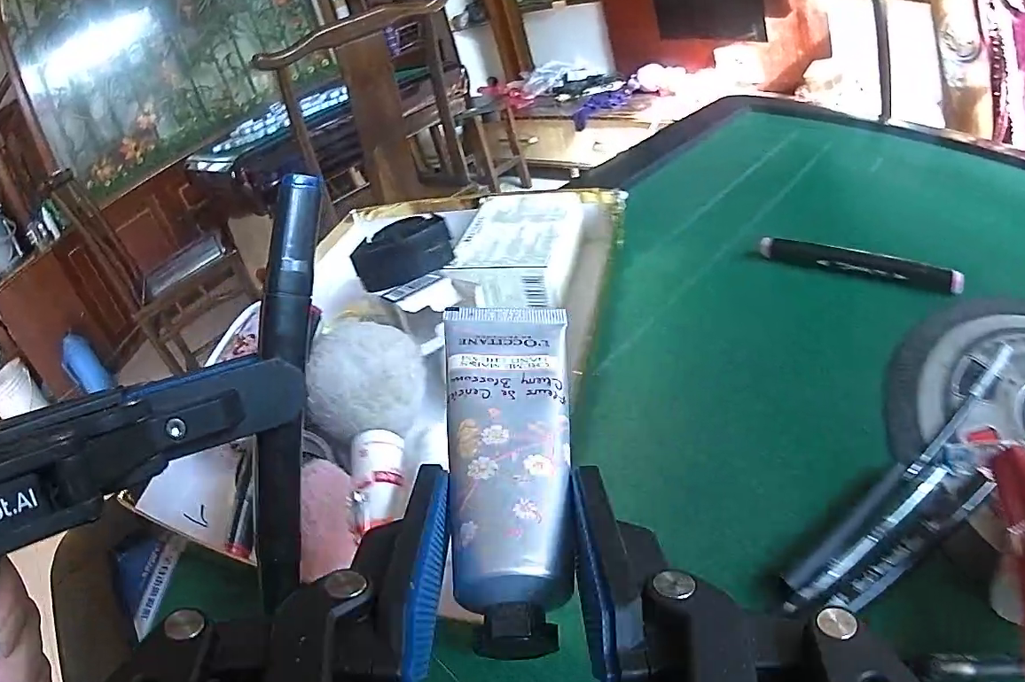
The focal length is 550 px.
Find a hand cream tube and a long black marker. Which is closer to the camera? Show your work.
Hand cream tube: pixel (507, 383), depth ~ 13.4 cm
Long black marker: pixel (906, 272), depth ~ 28.5 cm
Comparison: 13.4 < 28.5
Answer: hand cream tube
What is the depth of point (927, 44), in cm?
134.9
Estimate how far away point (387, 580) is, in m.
0.08
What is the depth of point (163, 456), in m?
0.11
